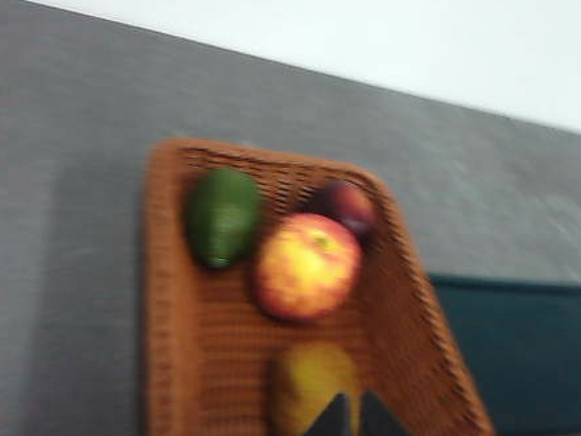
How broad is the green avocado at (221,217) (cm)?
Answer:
5.3 cm
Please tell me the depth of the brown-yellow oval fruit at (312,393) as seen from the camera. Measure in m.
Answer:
0.340 m
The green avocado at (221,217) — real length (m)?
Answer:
0.075 m
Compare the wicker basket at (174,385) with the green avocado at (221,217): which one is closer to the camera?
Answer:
The wicker basket
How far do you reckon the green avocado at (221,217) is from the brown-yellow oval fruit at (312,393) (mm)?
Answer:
143 mm
